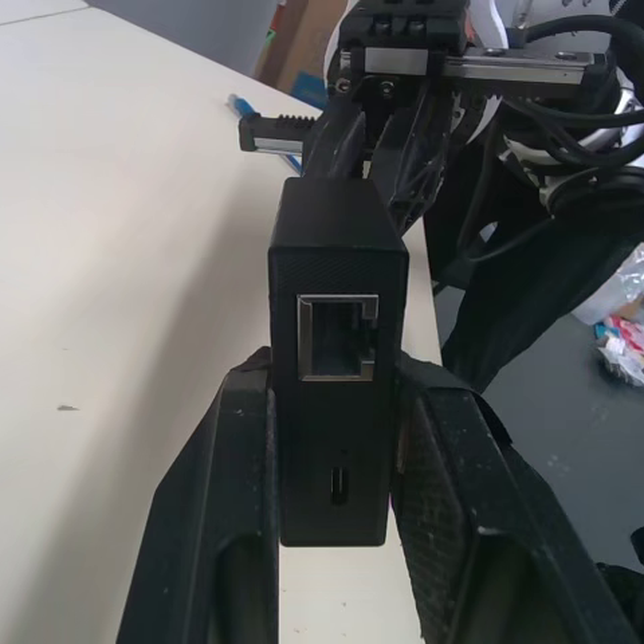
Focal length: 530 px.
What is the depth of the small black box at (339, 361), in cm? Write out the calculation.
True size ~ 1.8 cm
Endpoints: (274, 361), (395, 361)
Apparent size = 395 - 274 = 121 px
Distance = focal length * true size / apparent size = 530 * 1.8 / 121 = 7.9 cm
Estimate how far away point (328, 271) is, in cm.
7.8
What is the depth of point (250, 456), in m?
0.07
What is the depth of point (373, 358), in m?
0.08
